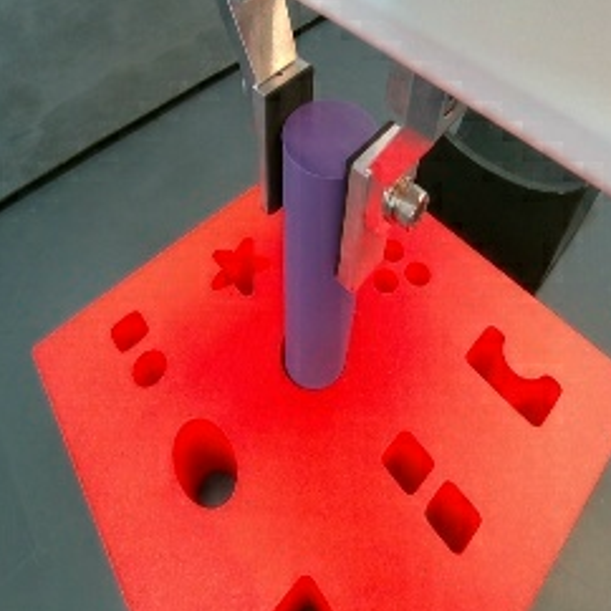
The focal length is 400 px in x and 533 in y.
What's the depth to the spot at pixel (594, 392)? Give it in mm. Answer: 192 millimetres
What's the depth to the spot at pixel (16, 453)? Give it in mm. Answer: 237 millimetres
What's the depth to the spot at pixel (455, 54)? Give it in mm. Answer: 68 millimetres
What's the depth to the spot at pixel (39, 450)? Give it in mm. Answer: 238 millimetres
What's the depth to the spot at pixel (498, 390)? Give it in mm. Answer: 212 millimetres
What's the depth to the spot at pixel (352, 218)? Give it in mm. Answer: 118 millimetres
